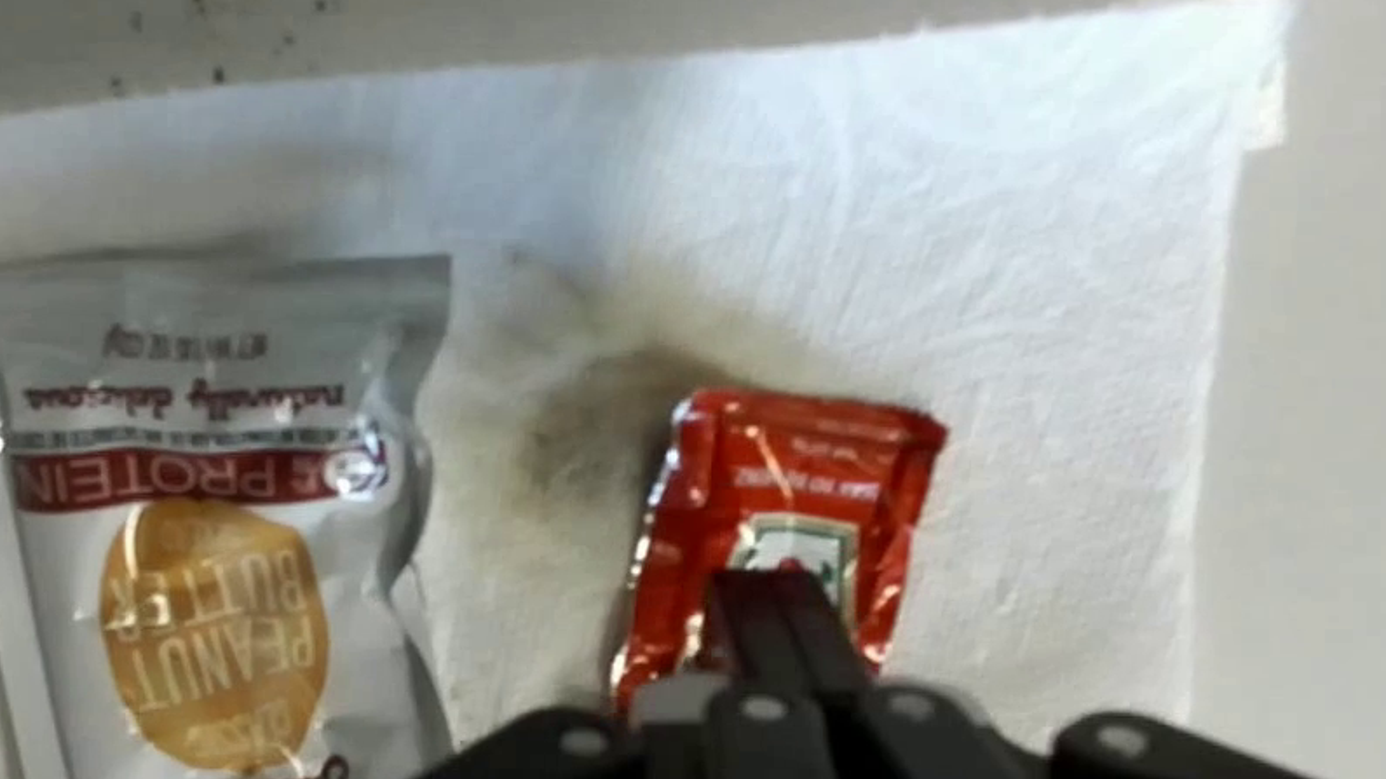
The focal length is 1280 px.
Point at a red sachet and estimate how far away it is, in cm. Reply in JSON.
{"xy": [790, 485], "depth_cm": 17.6}
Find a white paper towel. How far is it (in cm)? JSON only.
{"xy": [907, 220], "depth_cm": 16.8}
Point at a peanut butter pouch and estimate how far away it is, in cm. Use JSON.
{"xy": [178, 394], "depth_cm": 16.8}
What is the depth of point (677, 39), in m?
0.168
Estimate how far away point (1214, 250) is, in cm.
16.9
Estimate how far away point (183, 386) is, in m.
0.167
